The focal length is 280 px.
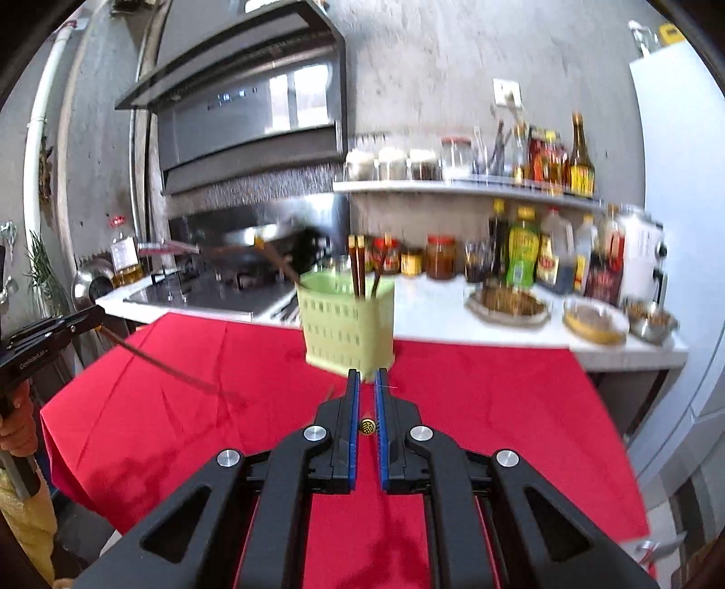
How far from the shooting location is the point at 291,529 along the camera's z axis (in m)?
0.04

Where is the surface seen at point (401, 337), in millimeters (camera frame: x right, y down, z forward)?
(67, 54, 523)

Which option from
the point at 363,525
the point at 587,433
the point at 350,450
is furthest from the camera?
the point at 587,433

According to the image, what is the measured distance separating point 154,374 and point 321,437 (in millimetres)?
520

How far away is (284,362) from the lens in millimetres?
462

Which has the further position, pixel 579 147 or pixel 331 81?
pixel 331 81

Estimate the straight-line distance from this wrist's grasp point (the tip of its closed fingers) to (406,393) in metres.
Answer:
0.27

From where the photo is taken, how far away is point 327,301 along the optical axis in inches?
15.37

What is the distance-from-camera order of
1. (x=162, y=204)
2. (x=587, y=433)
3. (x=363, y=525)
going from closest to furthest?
(x=363, y=525)
(x=587, y=433)
(x=162, y=204)

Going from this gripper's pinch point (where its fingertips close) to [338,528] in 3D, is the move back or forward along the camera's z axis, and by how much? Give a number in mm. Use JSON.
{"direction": "forward", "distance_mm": 75}

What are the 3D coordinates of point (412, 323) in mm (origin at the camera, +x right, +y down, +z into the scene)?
(99, 31, 586)

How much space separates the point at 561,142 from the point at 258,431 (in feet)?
3.37

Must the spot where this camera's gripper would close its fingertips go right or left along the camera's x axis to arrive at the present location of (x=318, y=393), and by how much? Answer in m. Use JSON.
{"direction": "left", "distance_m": 0.070}

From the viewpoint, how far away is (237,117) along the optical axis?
75.8 centimetres

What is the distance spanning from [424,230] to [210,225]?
88.6 cm

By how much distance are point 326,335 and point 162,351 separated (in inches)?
15.31

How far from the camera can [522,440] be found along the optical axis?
10.98 inches

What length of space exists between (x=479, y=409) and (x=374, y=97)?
900 millimetres

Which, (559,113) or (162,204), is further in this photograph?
(162,204)

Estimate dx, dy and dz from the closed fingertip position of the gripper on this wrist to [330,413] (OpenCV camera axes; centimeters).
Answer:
(-1.3, -0.1, -3.9)

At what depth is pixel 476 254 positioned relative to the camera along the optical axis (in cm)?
77.8

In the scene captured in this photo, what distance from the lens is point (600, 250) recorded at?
0.55 meters

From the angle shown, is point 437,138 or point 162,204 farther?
point 162,204

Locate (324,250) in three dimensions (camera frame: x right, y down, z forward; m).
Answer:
(-0.144, -0.205, 0.962)

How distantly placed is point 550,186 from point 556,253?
0.20 meters

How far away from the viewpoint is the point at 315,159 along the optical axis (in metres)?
0.81

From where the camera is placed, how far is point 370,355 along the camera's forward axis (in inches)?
15.78
